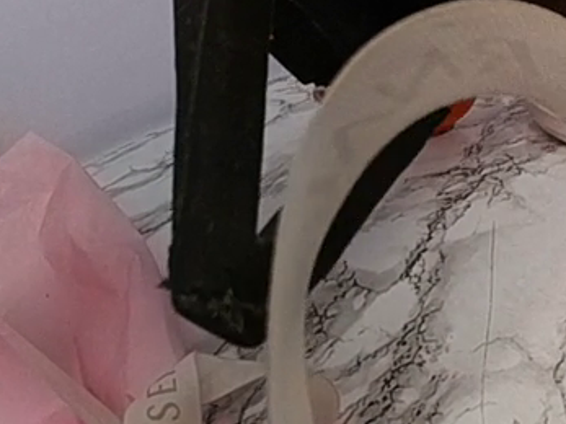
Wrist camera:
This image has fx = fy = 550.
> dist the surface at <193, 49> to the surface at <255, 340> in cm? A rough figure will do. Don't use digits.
Four centimetres
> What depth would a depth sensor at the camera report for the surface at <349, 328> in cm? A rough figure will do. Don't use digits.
Twenty-eight centimetres
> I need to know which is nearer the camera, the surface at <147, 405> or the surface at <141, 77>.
The surface at <147, 405>
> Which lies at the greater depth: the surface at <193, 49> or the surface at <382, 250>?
The surface at <382, 250>
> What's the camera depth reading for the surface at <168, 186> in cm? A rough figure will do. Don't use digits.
Forty-eight centimetres
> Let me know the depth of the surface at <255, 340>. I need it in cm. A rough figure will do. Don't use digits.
Eight centimetres
